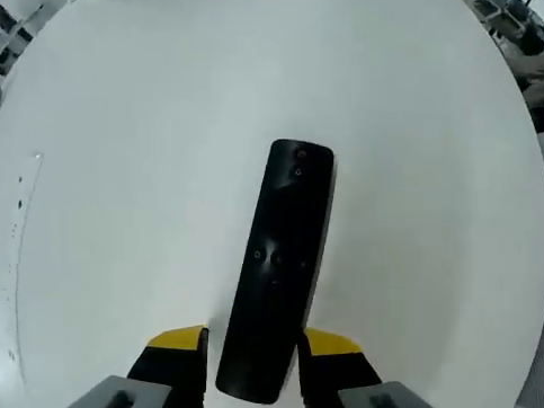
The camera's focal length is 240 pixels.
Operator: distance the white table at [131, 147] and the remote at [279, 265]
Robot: about 0.148 m
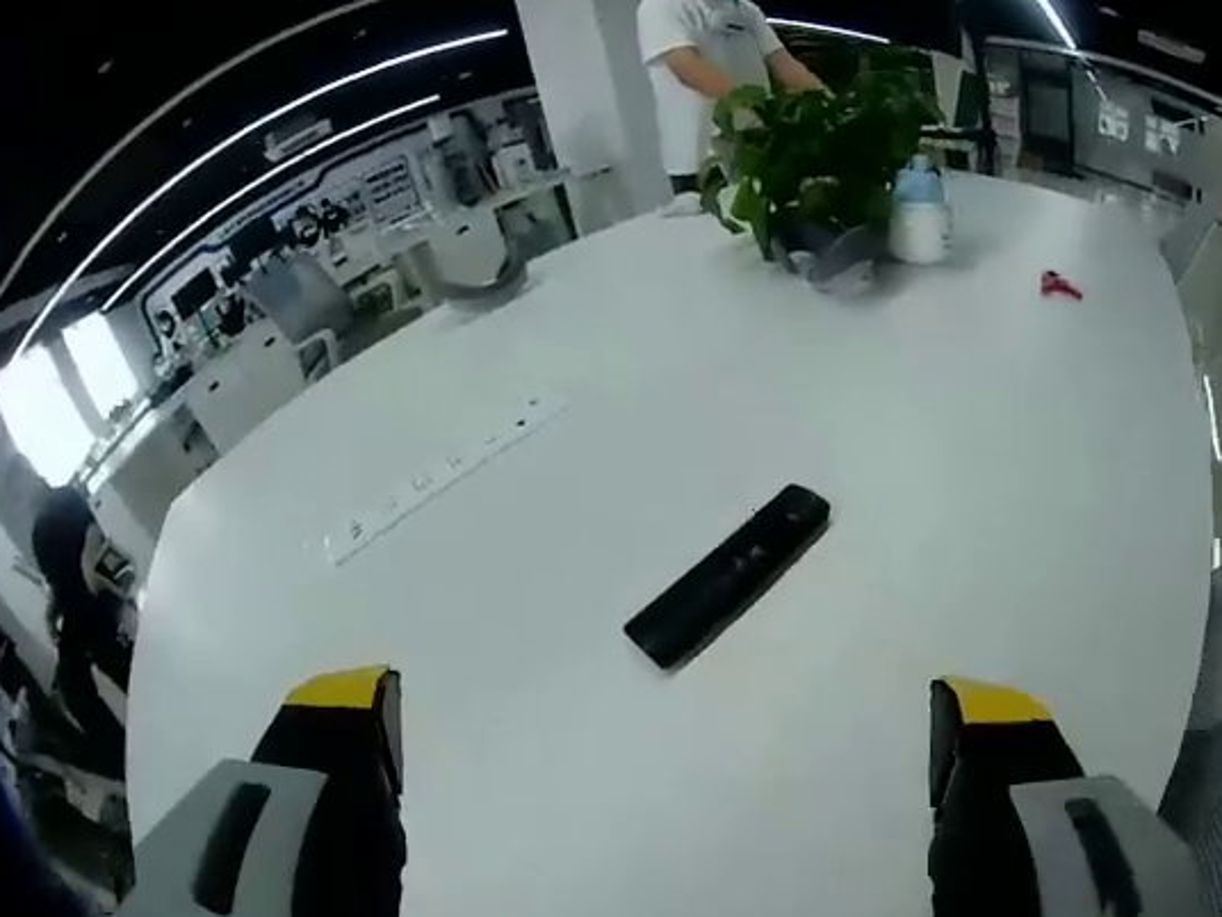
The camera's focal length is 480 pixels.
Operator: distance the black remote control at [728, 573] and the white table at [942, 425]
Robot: about 0.220 m
